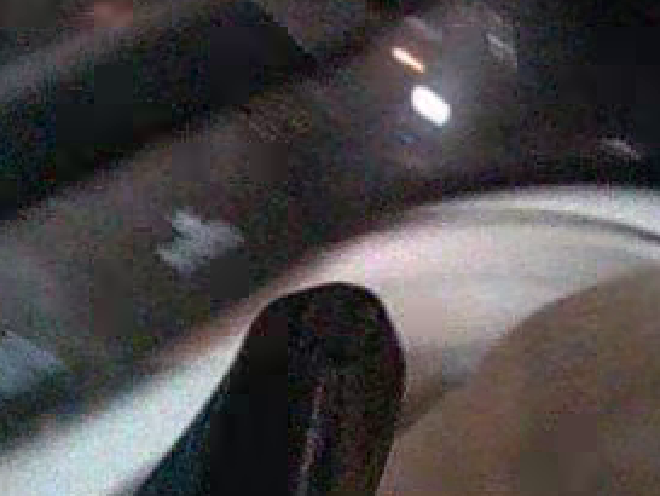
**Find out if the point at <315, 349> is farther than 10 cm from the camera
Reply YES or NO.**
NO

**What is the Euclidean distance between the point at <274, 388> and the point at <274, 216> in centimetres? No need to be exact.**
32

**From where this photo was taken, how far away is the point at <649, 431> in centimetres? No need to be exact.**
8

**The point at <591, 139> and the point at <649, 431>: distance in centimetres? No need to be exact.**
35

